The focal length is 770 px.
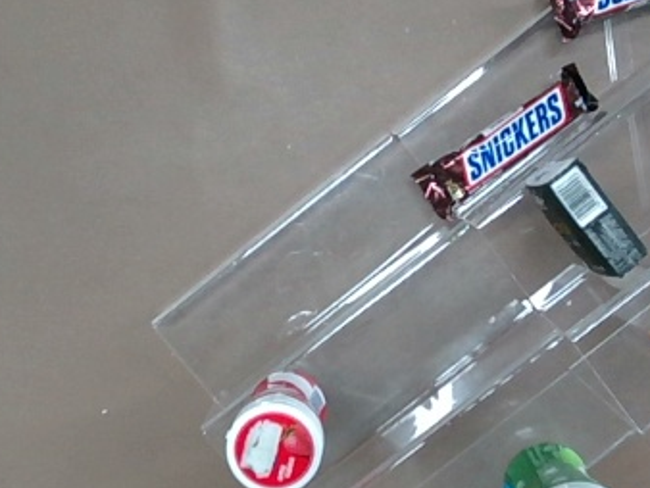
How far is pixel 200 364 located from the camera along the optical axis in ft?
1.968

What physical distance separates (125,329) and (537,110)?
34.9 cm

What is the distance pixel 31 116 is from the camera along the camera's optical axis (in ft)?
1.954

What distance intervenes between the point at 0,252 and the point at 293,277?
0.223 metres

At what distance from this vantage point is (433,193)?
506mm

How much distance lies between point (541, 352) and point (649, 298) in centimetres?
9.2

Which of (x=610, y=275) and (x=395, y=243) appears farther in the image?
(x=395, y=243)

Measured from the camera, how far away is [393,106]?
58.1 cm

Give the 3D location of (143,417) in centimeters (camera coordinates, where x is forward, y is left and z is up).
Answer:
(60.8, 14.2, -13.7)

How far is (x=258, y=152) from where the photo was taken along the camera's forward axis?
1.935 feet

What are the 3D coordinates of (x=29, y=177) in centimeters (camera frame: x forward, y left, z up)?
(59.9, 22.2, 5.0)

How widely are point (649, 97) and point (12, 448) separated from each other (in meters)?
0.562

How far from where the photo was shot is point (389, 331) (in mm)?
594

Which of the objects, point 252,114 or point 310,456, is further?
point 252,114

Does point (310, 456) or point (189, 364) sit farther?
point (189, 364)

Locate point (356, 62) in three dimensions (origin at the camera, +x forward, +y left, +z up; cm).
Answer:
(58.1, -2.4, 13.8)

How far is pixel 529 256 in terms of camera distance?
1.937 feet

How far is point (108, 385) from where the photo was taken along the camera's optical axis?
608mm

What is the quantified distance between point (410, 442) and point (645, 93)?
1.018ft

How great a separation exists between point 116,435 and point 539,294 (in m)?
0.349

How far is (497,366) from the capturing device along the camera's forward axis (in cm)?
52.2
